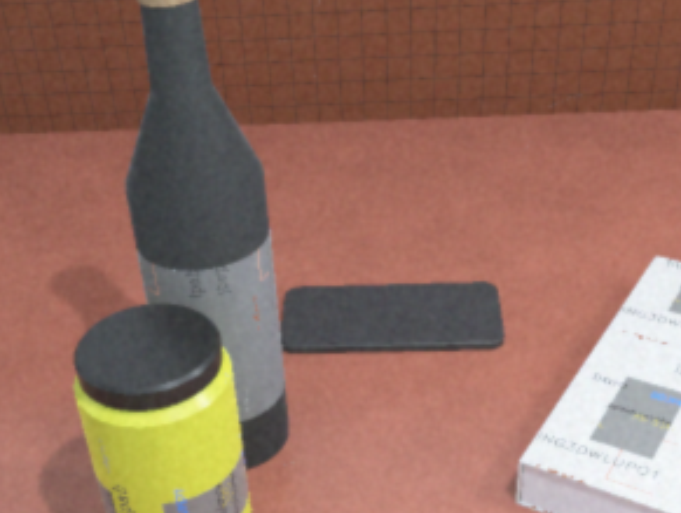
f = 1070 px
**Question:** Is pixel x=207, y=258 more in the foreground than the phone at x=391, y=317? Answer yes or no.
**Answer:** yes

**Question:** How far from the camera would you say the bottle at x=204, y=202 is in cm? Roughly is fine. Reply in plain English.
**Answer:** It's 56 centimetres away.

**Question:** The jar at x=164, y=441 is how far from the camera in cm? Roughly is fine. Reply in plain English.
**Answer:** I'd say 52 centimetres.

